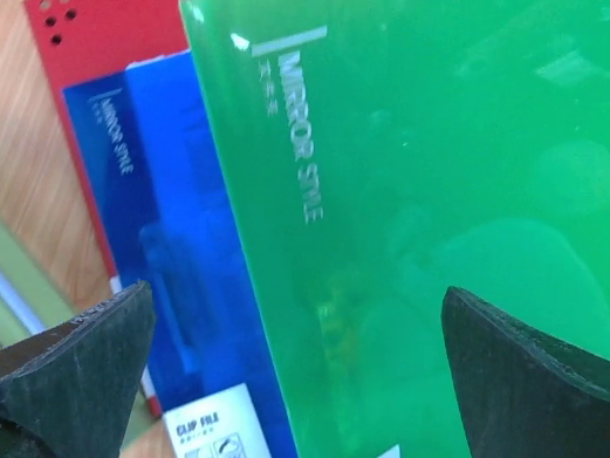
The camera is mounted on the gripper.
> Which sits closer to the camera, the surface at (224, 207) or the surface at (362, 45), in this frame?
The surface at (362, 45).
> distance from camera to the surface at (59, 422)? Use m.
Roughly 0.090 metres.
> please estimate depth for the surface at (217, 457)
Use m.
Roughly 0.299 metres.
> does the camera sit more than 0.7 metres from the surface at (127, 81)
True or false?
False.
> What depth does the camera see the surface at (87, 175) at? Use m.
Roughly 0.337 metres.
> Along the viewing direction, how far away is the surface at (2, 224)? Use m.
Roughly 0.347 metres.
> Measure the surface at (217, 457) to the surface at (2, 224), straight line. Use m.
Roughly 0.216 metres.
